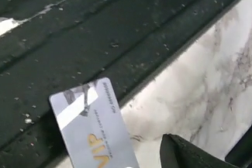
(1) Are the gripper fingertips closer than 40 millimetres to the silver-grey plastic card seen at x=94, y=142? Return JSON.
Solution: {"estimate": false}
